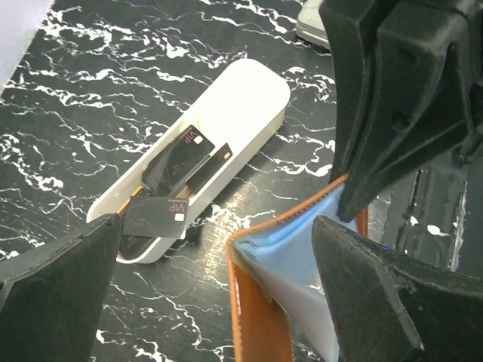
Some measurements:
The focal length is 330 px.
Gust hitting the thin credit card near (x=157, y=214) on its centre-facing side: would it move right or left in the photo? -> left
Is the thin credit card near (x=157, y=214) more or less of a hazard to an arm working on the right side of the view than to one on the left? -> less
